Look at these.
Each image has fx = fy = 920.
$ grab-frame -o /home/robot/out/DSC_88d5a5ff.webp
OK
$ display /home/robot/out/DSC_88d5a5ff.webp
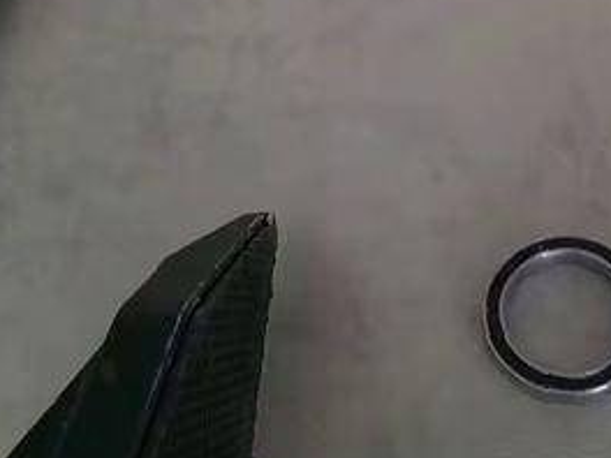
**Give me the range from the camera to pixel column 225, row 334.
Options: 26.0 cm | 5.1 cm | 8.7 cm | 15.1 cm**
8.7 cm

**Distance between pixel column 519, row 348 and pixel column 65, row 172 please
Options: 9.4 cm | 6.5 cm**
6.5 cm

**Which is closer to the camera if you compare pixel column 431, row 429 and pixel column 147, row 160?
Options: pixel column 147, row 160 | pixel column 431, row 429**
pixel column 431, row 429

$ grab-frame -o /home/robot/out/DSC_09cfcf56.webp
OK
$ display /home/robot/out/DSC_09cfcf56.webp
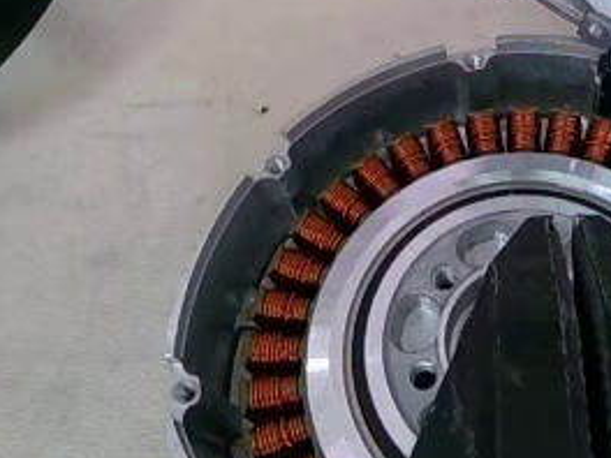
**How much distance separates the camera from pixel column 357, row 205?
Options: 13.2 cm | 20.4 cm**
13.2 cm

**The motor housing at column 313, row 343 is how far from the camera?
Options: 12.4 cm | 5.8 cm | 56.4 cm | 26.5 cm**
12.4 cm

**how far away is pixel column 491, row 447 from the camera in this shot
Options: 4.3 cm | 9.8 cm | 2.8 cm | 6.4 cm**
6.4 cm

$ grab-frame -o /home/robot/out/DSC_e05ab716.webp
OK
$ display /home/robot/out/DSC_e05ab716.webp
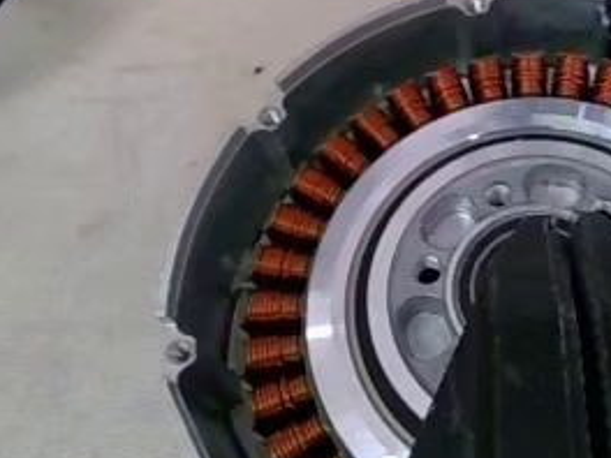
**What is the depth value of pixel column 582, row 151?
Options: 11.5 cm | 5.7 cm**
11.5 cm

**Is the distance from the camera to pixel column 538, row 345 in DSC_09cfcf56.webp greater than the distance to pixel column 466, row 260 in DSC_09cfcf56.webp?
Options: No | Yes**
No

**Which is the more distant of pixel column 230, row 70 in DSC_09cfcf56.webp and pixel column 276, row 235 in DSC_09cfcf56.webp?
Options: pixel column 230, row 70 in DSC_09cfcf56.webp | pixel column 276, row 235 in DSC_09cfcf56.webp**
pixel column 230, row 70 in DSC_09cfcf56.webp

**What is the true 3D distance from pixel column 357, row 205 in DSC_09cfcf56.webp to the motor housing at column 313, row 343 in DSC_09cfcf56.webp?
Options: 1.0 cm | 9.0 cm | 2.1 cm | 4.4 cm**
2.1 cm

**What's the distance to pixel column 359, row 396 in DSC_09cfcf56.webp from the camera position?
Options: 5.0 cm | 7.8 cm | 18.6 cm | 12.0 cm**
12.0 cm

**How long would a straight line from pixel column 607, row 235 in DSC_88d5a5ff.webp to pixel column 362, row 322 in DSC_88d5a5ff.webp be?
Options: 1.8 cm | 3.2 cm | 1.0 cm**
3.2 cm

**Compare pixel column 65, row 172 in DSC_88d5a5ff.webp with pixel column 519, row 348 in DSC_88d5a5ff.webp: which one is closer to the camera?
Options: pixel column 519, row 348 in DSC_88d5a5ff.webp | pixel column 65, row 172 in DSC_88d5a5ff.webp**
pixel column 519, row 348 in DSC_88d5a5ff.webp

